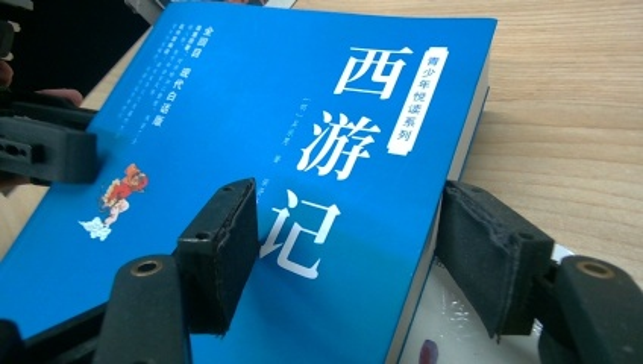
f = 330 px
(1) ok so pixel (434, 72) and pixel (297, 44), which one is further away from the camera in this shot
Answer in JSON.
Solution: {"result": "pixel (297, 44)"}
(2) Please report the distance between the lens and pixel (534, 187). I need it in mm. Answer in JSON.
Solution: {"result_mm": 125}
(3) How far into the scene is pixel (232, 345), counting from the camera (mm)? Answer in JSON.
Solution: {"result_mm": 86}
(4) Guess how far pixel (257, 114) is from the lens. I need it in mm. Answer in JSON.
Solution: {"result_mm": 129}
